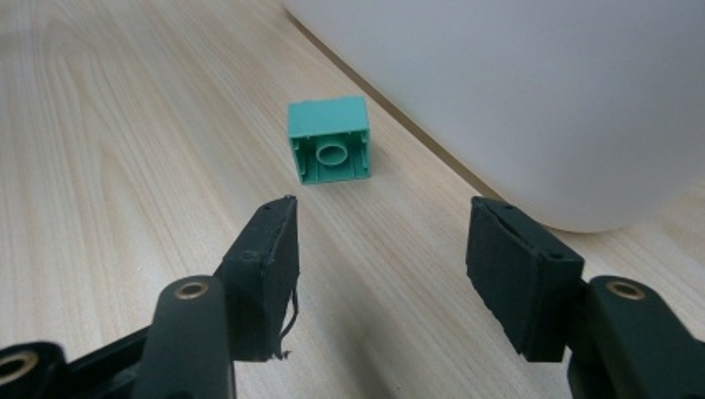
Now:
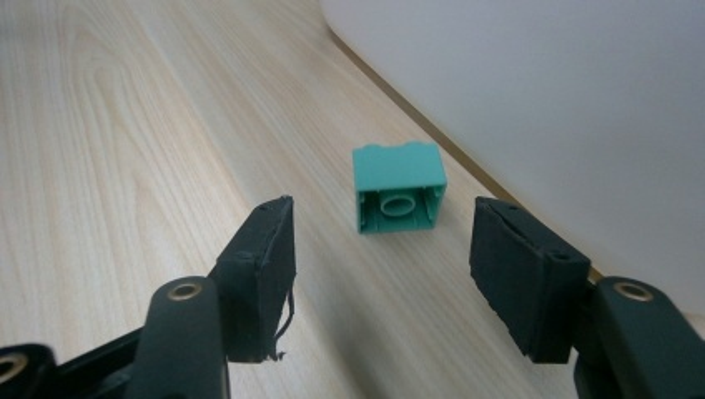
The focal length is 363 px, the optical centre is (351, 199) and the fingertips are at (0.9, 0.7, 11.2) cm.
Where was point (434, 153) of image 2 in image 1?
[361, 103]
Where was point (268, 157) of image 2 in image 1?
[224, 123]
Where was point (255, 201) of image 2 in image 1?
[210, 162]
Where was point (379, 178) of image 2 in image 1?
[310, 127]
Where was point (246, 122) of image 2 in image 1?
[206, 94]
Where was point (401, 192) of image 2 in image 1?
[331, 139]
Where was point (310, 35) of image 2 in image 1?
[268, 16]
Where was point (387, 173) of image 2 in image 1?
[317, 122]
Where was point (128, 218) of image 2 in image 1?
[94, 181]
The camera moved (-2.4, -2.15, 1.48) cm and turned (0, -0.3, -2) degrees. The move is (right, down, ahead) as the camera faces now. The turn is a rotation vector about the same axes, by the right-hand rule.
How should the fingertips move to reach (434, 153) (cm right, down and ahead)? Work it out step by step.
Same point in image 1: (361, 103)
Lens distortion: small
With the camera's turn undone = (361, 103) rotated by (0, 0.3, 2) degrees = (366, 103)
Shift in x = 366 - 434 = -68 px
Pixels from centre = 366 - 351 = 15 px
Depth = (focal length * move right - pixels from centre * move ahead) / shift = (363 * (-2.4) - 15 * 1.48) / (-68) = (-871.2 - 22.2) / (-68) = -893.4 / (-68) = 13.1 cm
Right of the camera = (x - centre x) * depth / focal length = (434 - 351) * 13.1 / 363 = 3.0 cm
Down from the camera = (y - centre y) * depth / focal length = (153 - 199) * 13.1 / 363 = -1.7 cm
From the fingertips = (right, down, depth) - fingertips = (3.0, -1.7, 13.1) - (0.9, 0.7, 11.2) = (2.1, -2.4, 1.9) cm
Between the fingers? no
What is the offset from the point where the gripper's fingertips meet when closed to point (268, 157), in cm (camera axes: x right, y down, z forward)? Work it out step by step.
Same point in image 1: (224, 123)
Lens distortion: small
With the camera's turn undone = (224, 123) rotated by (0, 0.3, 2) degrees = (229, 119)
Shift in x = 229 - 268 = -39 px
Pixels from centre = 229 - 351 = -122 px
Depth = (focal length * move right - pixels from centre * move ahead) / shift = (363 * (-2.4) - (-122) * 1.48) / (-39) = (-871.2 - (-180.56)) / (-39) = -690.64 / (-39) = 17.7 cm
Right of the camera = (x - centre x) * depth / focal length = (268 - 351) * 17.7 / 363 = -4.0 cm
Down from the camera = (y - centre y) * depth / focal length = (157 - 199) * 17.7 / 363 = -2.0 cm
From the fingertips = (right, down, depth) - fingertips = (-4.0, -2.0, 17.7) - (0.9, 0.7, 11.2) = (-4.9, -2.7, 6.5) cm
Between the fingers? no
